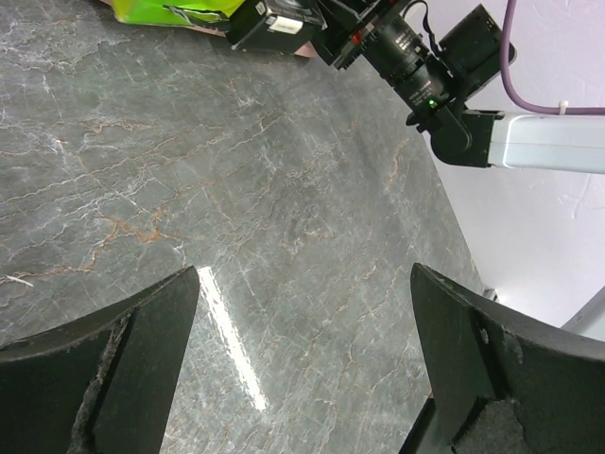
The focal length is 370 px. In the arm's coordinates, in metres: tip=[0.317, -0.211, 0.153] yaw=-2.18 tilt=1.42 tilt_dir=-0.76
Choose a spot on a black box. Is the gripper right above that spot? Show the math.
Black box: pixel (280, 26)
Going straight down, the gripper lands at: (148, 330)
Error right in the picture ≈ 0.032 m
Error up in the picture ≈ 0.263 m
Picture right, in the arm's axes = (cos(yaw), sin(yaw)) = (cos(-2.18), sin(-2.18)) = (-0.572, -0.820)
Picture up, in the arm's axes = (-sin(yaw), cos(yaw)) = (0.820, -0.572)
Move = error right · picture right + error up · picture up = 0.032 · (-0.572, -0.820) + 0.263 · (0.820, -0.572) = (0.197, -0.177) m
Goal = tip + move = (0.317, -0.211) + (0.197, -0.177) = (0.514, -0.388) m
Distance to move = √(0.197² + (-0.177)²) = 0.265 m
Lined up (within 0.02 m)? 0.265 ≥ 0.02, so no
